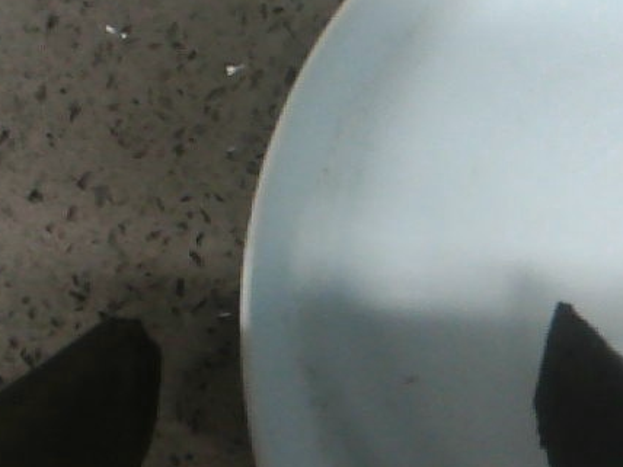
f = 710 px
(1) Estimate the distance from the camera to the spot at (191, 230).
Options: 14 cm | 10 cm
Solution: 14 cm
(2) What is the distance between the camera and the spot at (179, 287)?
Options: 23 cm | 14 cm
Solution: 14 cm
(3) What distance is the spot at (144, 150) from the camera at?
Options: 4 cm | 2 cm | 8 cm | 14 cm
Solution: 14 cm
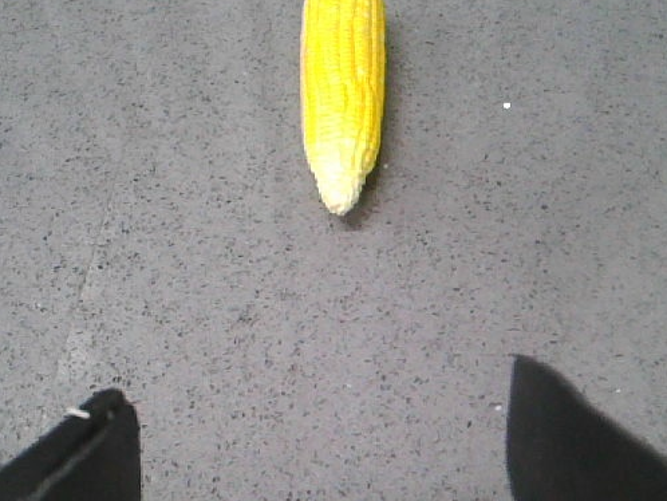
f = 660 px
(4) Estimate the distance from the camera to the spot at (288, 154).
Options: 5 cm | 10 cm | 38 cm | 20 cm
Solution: 38 cm
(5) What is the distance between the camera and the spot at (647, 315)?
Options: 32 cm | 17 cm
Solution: 32 cm
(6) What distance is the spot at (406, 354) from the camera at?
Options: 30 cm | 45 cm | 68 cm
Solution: 30 cm
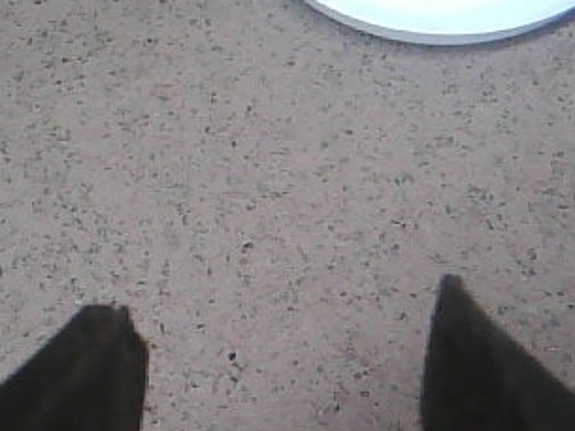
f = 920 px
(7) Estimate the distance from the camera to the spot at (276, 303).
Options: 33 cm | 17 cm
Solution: 33 cm
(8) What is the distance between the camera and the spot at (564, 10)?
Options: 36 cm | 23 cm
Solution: 36 cm
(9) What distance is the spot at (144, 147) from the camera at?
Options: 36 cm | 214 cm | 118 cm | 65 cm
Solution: 36 cm
